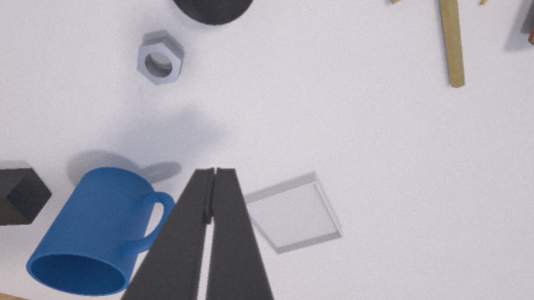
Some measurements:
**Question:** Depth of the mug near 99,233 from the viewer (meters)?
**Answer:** Approx. 0.186 meters

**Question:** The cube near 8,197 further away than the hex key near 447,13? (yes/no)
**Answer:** Yes

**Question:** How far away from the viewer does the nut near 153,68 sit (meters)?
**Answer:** Approx. 0.171 meters

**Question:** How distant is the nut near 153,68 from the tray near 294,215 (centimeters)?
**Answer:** Approx. 20.1 centimeters

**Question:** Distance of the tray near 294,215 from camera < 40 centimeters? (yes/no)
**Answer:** Yes

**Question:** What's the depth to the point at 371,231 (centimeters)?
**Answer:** Approx. 32.3 centimeters

